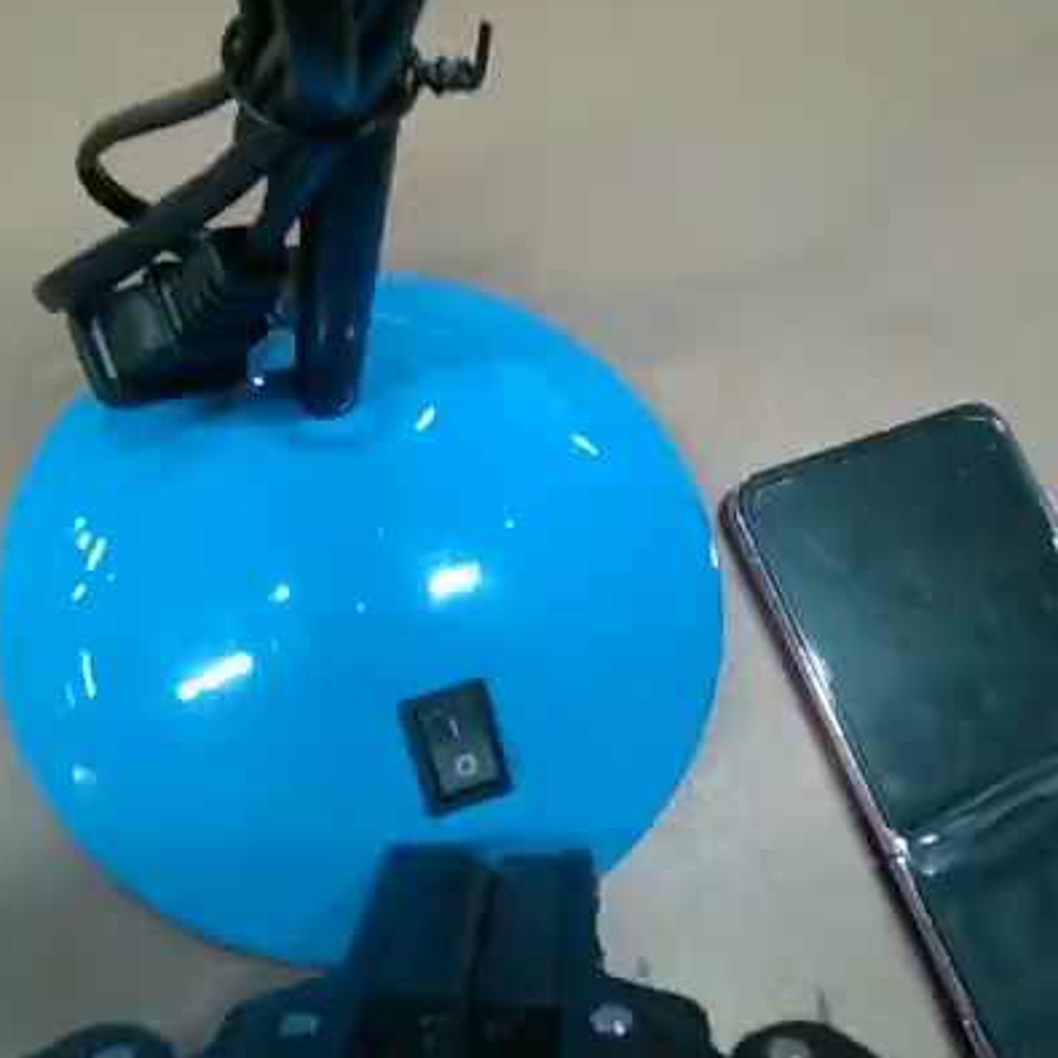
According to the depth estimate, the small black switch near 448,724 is 190 mm from the camera.
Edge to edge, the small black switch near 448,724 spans 15 mm.
